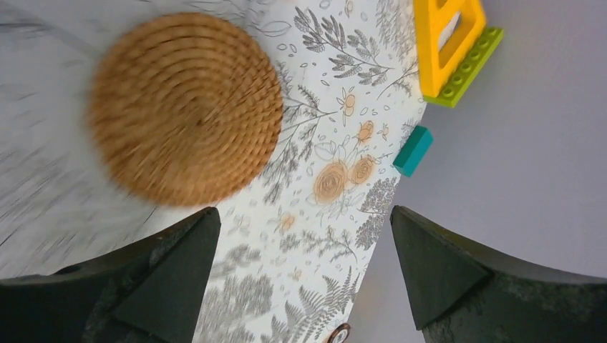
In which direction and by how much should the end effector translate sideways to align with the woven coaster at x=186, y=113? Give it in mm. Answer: 63 mm to the left
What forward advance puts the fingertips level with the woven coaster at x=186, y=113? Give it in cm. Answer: 4.8 cm
